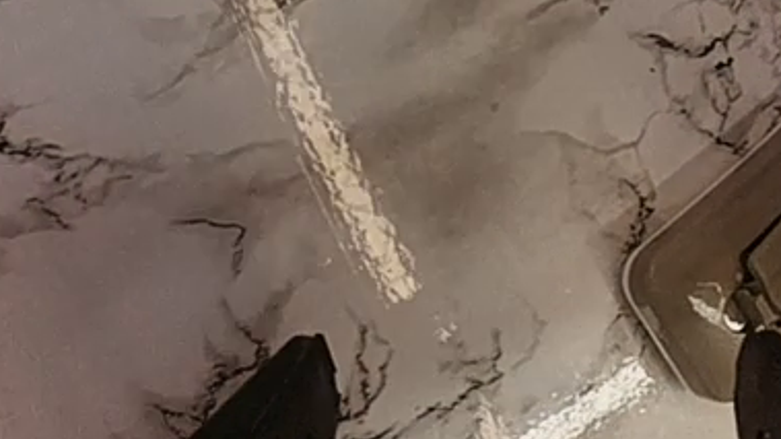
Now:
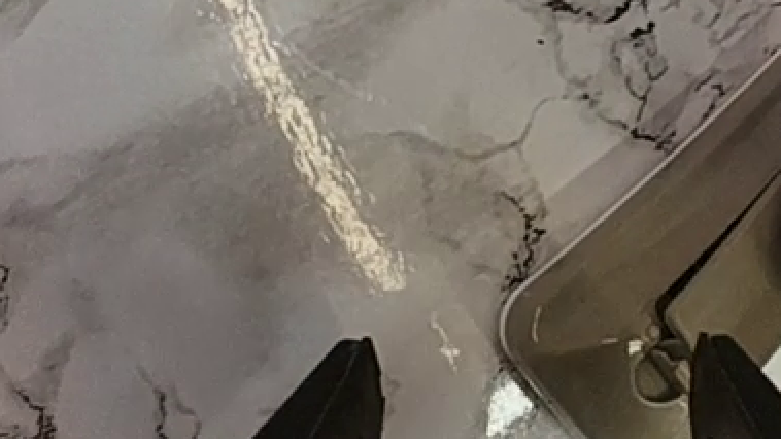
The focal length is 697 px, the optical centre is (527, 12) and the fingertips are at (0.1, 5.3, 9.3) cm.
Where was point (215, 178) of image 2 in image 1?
[417, 162]
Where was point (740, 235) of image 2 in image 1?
out of view
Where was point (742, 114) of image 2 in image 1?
out of view
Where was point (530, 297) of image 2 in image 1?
[644, 258]
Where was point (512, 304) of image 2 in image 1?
[631, 263]
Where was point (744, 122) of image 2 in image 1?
out of view
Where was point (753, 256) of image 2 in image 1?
out of view
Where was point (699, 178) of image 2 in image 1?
[766, 173]
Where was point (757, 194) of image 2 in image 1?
out of view
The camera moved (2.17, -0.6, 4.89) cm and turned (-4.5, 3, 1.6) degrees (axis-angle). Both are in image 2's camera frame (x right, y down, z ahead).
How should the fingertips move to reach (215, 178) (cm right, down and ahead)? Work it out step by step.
Same point in image 1: (417, 162)
Lens distortion: too large to triangulate
Estimated depth: about 11.2 cm
Right of the camera: about -5.5 cm
Down from the camera: about 2.9 cm
Offset = (right, down, depth) - fingertips = (-5.5, 2.9, 11.2) - (0.1, 5.3, 9.3) = (-5.6, -2.4, 1.9) cm
If I closed now, would that point be between the fingertips? no
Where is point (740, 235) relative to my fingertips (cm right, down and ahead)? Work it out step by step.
Same point in image 1: out of view, so can't triangulate
Estimated depth: about 12.0 cm
Right of the camera: about 3.9 cm
Down from the camera: about 4.1 cm
Offset = (right, down, depth) - fingertips = (3.9, 4.1, 12.0) - (0.1, 5.3, 9.3) = (3.8, -1.2, 2.7) cm
If I closed now, would that point be between the fingertips? no
